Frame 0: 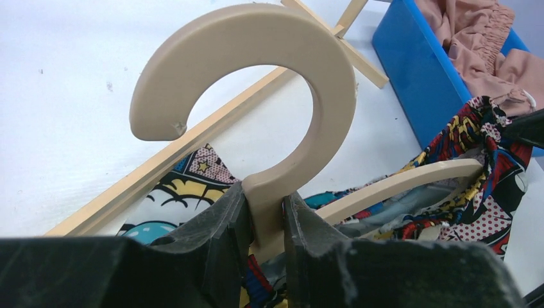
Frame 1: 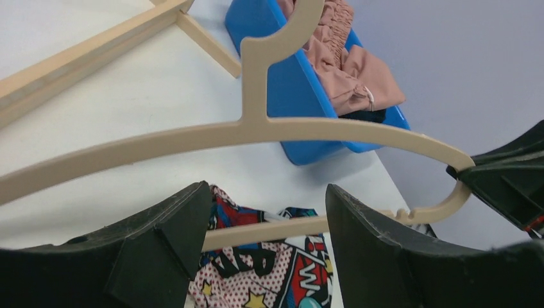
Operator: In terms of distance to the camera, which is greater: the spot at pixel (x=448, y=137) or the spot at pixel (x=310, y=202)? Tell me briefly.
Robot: Probably the spot at pixel (x=448, y=137).
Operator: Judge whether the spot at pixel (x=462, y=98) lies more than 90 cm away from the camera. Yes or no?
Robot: No
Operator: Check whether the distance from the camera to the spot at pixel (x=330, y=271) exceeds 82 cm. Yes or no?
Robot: No
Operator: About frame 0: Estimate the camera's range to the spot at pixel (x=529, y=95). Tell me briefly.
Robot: It's 43.0 cm away.
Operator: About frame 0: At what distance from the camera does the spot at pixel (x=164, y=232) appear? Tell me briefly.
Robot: 26.7 cm.
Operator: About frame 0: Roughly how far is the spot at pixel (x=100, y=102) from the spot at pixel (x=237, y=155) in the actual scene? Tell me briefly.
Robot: The distance is about 17.8 cm.
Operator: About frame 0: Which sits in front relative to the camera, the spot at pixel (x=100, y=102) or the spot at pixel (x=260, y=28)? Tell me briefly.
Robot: The spot at pixel (x=260, y=28), I think.
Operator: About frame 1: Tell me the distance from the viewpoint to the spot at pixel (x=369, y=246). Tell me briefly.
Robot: Roughly 7.9 cm.
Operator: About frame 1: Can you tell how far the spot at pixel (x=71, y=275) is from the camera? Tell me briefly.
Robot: Its depth is about 5.2 cm.
